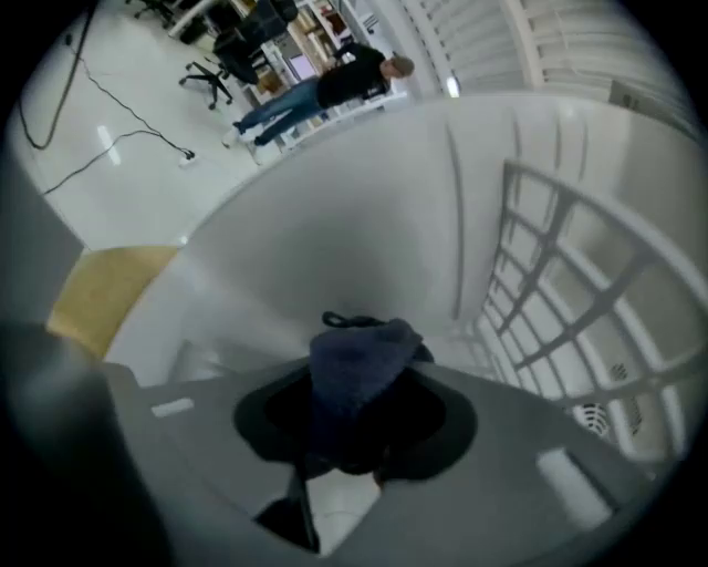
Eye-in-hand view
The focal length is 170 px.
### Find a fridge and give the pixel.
Not in this picture.

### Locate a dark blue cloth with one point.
(356, 366)

